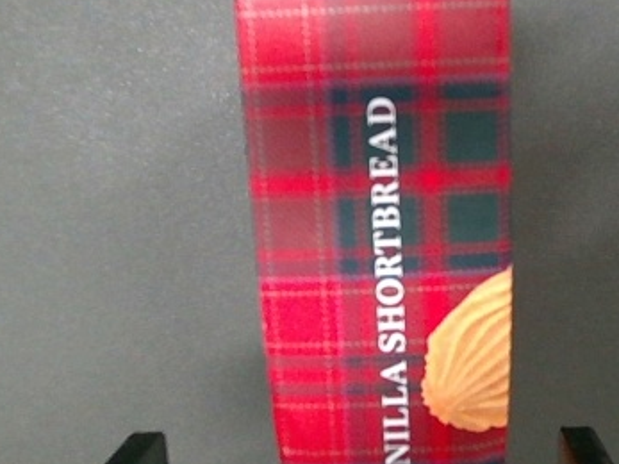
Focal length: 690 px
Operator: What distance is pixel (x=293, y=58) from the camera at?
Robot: 10.0 cm
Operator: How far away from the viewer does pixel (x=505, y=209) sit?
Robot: 10.3 cm
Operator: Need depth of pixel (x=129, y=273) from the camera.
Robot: 21.5 cm
